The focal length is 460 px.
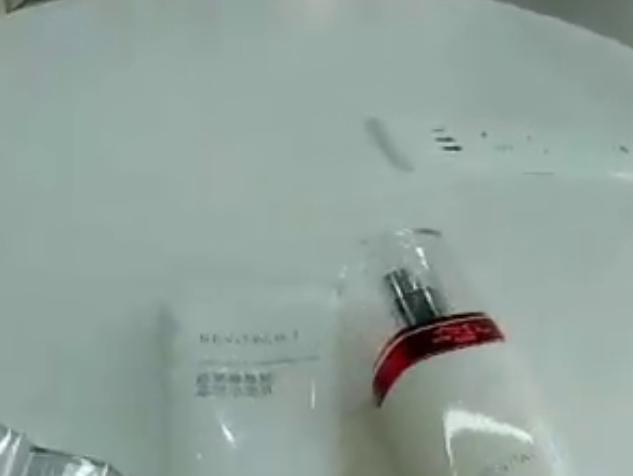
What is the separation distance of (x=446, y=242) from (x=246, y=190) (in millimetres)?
101

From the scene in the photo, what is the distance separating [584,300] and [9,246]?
282 millimetres

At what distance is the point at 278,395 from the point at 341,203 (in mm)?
127

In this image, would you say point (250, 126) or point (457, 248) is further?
point (250, 126)

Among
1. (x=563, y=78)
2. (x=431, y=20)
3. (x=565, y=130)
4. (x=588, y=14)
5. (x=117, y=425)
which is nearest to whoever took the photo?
(x=117, y=425)

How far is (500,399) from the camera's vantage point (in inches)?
4.47

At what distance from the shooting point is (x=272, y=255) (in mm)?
194

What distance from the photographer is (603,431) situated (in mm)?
145

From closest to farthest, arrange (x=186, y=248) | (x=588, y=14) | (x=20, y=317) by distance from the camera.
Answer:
(x=20, y=317), (x=186, y=248), (x=588, y=14)

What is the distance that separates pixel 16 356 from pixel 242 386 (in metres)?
0.100

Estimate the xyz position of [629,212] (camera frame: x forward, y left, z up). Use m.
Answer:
(0.266, -0.221, 0.028)

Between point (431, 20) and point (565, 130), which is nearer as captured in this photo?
point (565, 130)

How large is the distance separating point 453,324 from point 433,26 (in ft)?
1.615

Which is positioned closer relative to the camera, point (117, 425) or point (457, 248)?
point (117, 425)

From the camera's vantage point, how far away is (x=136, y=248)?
19.0 centimetres

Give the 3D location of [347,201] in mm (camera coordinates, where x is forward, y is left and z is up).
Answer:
(226, -16, 18)

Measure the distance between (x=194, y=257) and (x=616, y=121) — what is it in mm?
451

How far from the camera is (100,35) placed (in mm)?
421

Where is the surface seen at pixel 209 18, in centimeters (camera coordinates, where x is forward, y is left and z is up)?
(45.9, 11.0, 25.0)

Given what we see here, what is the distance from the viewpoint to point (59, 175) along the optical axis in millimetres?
228

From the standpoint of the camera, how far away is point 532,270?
0.206m

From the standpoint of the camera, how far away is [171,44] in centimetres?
38.9

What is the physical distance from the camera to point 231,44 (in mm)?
389
